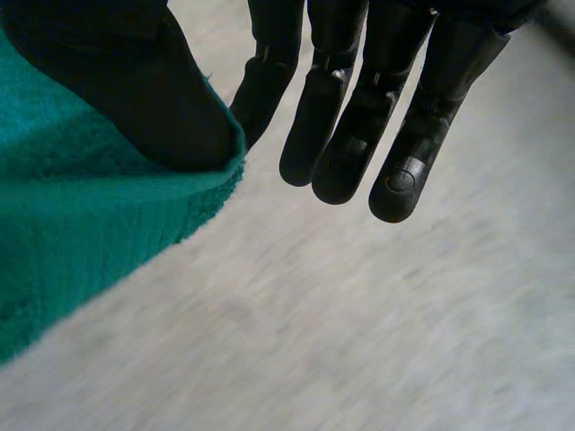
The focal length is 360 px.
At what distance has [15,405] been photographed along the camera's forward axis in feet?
1.416

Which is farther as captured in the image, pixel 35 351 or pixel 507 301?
pixel 507 301

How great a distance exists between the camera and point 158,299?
517 mm

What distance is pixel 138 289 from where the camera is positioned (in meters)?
0.515

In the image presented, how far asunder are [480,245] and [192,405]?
0.595 meters

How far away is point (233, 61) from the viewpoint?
0.681 m

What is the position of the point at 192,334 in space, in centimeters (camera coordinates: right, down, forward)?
(-13.3, 17.7, 51.3)

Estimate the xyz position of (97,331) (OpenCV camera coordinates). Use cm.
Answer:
(-25.6, 16.4, 48.2)

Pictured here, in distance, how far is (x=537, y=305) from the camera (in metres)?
0.688

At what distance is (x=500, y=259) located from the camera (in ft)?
2.307

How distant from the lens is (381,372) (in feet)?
1.850

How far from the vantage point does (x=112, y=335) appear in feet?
1.591

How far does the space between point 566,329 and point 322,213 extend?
0.539 metres

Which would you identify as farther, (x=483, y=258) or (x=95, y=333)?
(x=483, y=258)

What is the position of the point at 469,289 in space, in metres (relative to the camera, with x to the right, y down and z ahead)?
(0.347, 0.145, 0.659)

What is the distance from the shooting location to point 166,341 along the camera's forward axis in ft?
1.642

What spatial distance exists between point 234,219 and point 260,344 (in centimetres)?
20.1

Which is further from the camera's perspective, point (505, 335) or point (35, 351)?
point (505, 335)

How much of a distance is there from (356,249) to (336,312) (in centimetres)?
11.8

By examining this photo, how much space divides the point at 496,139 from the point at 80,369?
0.918 m

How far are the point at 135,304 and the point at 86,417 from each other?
0.147 meters
